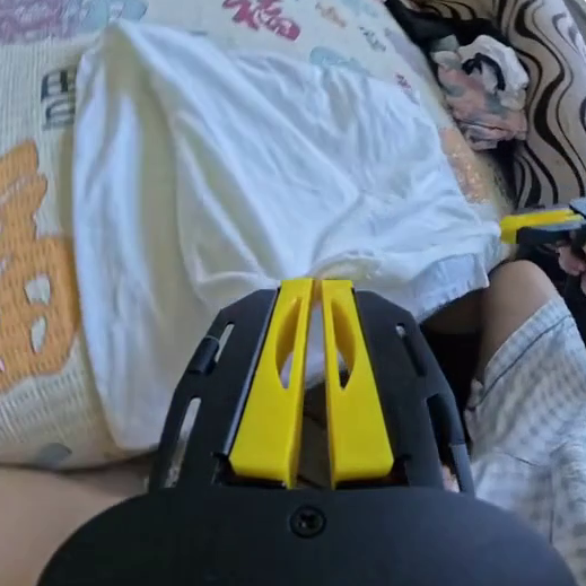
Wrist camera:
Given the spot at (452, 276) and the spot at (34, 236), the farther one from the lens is the spot at (452, 276).
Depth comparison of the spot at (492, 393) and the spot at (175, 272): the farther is the spot at (492, 393).
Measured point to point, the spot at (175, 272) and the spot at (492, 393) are 42.6 cm apart.
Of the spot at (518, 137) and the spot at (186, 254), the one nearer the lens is the spot at (186, 254).
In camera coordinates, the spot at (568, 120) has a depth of 47.9 cm.
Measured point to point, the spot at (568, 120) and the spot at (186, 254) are 82.6 cm apart.
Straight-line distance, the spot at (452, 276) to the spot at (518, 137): 48.7 cm.
